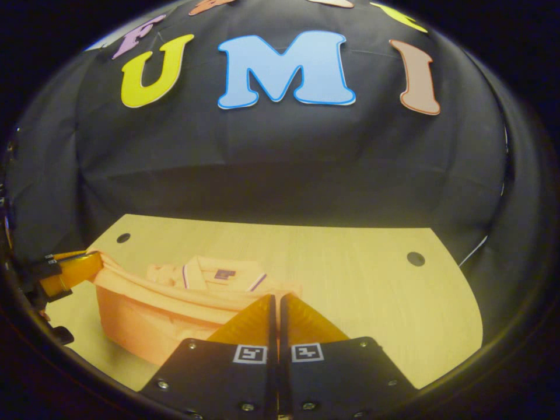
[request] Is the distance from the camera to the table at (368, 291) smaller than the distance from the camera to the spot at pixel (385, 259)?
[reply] Yes.
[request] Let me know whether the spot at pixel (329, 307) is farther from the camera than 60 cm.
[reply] No.
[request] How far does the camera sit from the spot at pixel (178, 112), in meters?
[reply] 0.403 m.
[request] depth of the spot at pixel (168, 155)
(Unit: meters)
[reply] 0.463 m.
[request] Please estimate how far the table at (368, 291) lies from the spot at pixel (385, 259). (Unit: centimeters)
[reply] 11.4 cm.
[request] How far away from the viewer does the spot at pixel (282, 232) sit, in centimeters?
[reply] 48.5 cm.
